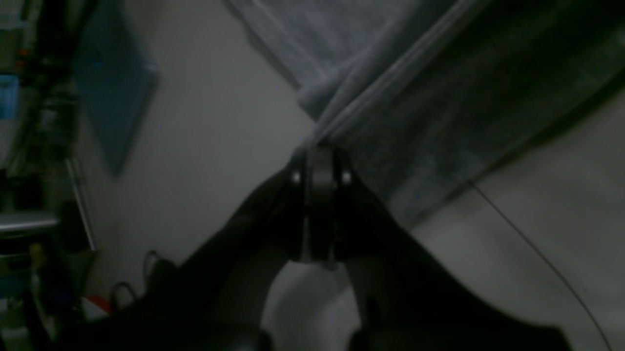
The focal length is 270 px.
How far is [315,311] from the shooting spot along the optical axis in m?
0.200

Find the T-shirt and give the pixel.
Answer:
(439, 73)

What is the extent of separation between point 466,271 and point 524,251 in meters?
0.029

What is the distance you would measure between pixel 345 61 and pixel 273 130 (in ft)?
0.261

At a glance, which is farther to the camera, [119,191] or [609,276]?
[119,191]

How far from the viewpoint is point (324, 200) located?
0.299ft

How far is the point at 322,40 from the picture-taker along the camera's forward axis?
187 millimetres

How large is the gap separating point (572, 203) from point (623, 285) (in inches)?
1.52

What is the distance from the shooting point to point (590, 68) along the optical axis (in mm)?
110

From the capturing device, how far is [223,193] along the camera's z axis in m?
0.267

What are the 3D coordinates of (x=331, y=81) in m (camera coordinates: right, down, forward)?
(0.010, -0.068, 0.184)

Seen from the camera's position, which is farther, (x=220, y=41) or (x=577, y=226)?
(x=220, y=41)

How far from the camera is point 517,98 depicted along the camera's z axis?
0.407 ft

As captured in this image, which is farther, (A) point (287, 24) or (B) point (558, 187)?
(A) point (287, 24)

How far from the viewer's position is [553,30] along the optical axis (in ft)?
0.368

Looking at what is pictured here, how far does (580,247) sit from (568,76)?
0.251 ft

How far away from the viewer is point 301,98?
19.7cm

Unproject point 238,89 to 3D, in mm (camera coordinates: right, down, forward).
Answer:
(-73, -81, 242)
